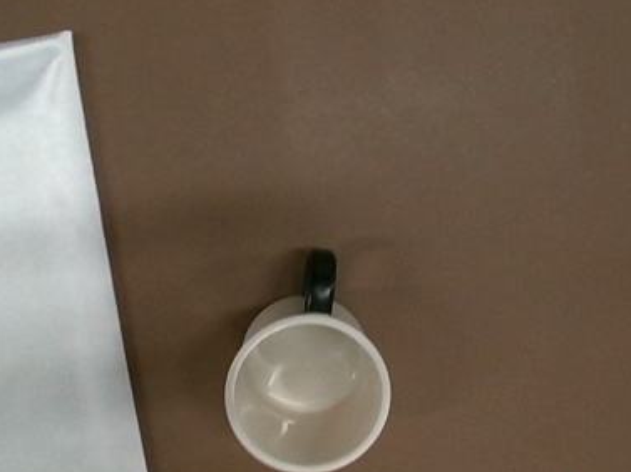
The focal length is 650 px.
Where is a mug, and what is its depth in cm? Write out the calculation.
Location: (308, 377)
Endpoints: (267, 308), (341, 466)
Span in the image = √((341 − 267)² + (466 − 308)²) = 174 px
Physical span ≈ 11.1 cm
Distance from the camera = focal length × physical span / span in the image = 650 × 11.1 / 174 = 41.5 cm
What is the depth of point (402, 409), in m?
0.466
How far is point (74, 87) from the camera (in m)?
0.417
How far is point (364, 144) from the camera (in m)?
0.432
